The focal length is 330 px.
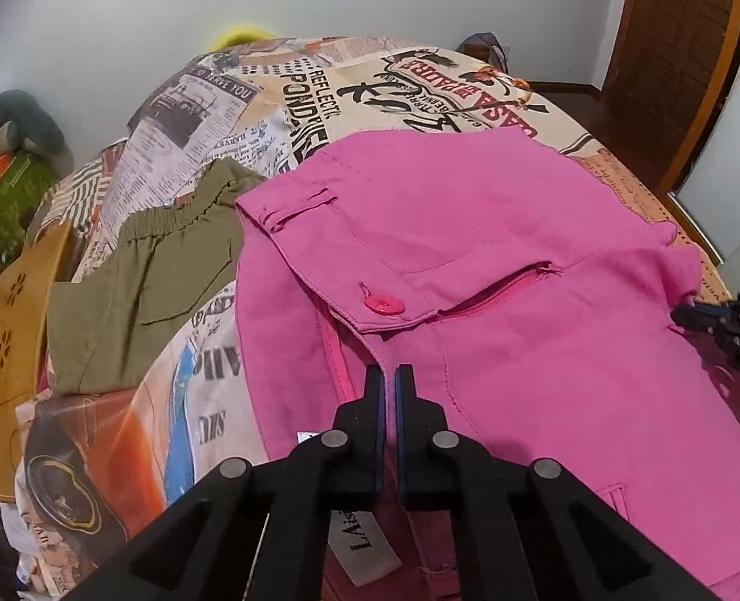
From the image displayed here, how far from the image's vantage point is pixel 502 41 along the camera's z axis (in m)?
1.186

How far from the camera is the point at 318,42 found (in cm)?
45.9

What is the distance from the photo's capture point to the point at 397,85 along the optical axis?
40.1 cm

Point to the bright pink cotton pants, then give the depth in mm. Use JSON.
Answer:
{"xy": [522, 291], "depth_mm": 165}

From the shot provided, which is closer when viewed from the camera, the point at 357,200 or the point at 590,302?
the point at 590,302

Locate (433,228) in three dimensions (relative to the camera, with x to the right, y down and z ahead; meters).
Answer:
(0.038, -0.043, 0.189)

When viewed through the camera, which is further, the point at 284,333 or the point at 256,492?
the point at 284,333

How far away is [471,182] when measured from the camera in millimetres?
221

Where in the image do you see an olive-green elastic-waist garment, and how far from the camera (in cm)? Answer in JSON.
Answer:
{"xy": [144, 280], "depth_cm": 28.2}

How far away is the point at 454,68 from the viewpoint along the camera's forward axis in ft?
1.329

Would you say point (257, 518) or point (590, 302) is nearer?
point (257, 518)

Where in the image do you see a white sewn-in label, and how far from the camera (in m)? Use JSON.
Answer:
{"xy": [365, 551], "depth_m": 0.087}

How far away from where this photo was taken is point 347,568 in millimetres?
84

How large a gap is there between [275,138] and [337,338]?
0.337 m

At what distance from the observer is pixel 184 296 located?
0.271 meters

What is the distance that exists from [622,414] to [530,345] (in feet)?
0.210

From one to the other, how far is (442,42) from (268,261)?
1.586 metres

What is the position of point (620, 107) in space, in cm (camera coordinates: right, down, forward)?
(158.6, -124.1, 134.3)

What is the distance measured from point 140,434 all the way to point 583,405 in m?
0.292

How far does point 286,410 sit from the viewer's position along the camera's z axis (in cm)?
13.2

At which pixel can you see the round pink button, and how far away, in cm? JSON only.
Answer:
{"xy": [383, 305], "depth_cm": 15.2}
